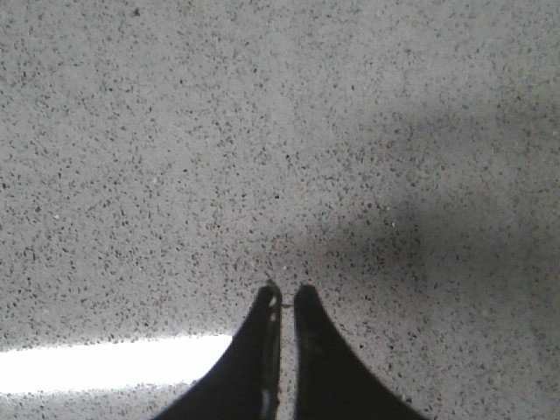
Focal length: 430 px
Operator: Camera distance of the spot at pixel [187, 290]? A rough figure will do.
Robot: 26 centimetres
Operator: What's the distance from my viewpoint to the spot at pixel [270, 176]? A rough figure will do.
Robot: 27 centimetres
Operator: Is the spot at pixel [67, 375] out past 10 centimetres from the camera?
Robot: yes
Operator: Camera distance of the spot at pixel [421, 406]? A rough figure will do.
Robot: 25 centimetres
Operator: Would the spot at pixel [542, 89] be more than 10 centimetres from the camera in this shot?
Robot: yes
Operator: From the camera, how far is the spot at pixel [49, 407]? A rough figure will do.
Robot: 25 centimetres
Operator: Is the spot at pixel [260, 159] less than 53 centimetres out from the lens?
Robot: yes
